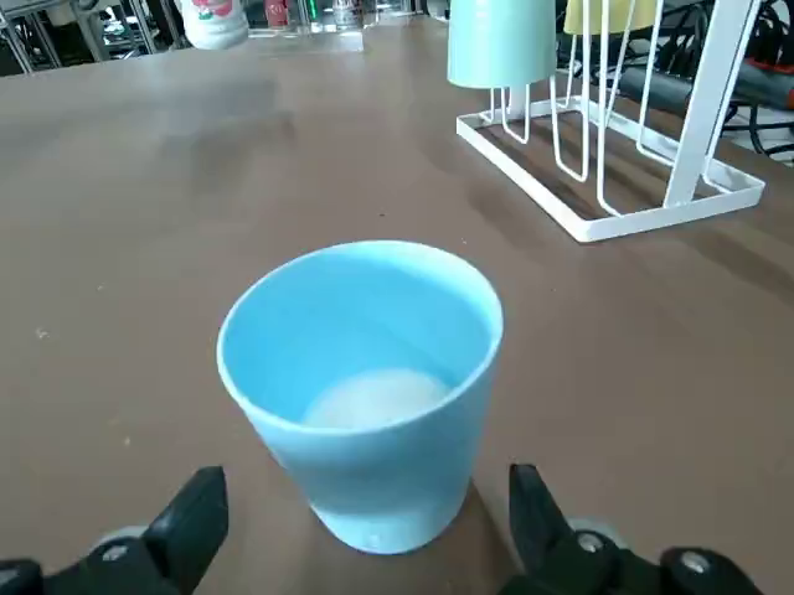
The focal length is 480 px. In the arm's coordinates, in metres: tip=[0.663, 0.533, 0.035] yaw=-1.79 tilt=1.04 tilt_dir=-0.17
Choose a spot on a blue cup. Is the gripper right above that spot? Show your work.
Blue cup: at (371, 408)
Where the gripper would land: (382, 513)
Offset right in the picture: about 0.000 m
Offset up in the picture: about 0.020 m
Picture right, in the arm's axes = (cos(yaw), sin(yaw)) = (cos(-1.79), sin(-1.79)) = (-0.217, -0.976)
Picture up, in the arm's axes = (-sin(yaw), cos(yaw)) = (0.976, -0.217)
Move = offset right * picture right + offset up * picture up = 0.000 * (-0.217, -0.976) + 0.020 * (0.976, -0.217) = (0.020, -0.004) m
Target = tip + move = (0.663, 0.533) + (0.020, -0.004) = (0.683, 0.529) m
Distance to move = sqrt(0.020^2 + (-0.004)^2) = 0.02040 m
Lined up (within 0.02 m)? 0.02040 >= 0.02, so no
